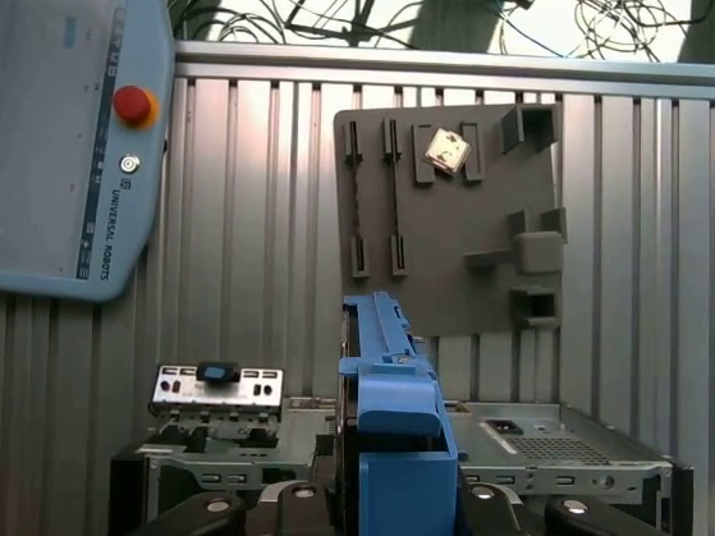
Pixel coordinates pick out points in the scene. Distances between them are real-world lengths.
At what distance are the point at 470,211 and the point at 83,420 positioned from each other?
1.348 feet

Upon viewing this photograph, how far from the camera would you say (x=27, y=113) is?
0.439 m

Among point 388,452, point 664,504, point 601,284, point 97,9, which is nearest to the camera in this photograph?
point 388,452

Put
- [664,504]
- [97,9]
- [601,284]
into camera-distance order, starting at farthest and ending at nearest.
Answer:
[601,284], [97,9], [664,504]

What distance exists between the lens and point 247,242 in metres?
0.477

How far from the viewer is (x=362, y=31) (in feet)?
4.352

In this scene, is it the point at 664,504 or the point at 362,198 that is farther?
the point at 362,198

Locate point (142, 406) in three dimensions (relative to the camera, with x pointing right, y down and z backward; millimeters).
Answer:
(-201, 129, -469)

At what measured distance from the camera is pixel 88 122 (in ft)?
1.446

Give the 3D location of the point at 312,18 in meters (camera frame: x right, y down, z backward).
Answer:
(-0.118, -0.658, -1.318)

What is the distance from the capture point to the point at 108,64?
442 millimetres

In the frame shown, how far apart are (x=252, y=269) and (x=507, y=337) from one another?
9.92 inches

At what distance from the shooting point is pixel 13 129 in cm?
43.8

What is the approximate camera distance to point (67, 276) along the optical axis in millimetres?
437

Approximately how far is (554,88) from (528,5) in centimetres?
103.5

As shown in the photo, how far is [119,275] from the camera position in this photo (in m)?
0.438

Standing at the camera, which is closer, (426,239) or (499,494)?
(499,494)

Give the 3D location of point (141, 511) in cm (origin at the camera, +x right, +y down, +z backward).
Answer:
(-12.9, 14.5, -30.0)

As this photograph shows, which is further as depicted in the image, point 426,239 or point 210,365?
point 426,239

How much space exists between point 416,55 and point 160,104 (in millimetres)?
245

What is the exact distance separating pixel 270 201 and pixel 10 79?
0.252 meters

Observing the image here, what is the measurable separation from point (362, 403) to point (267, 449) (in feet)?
0.807

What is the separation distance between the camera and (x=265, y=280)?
1.568 ft
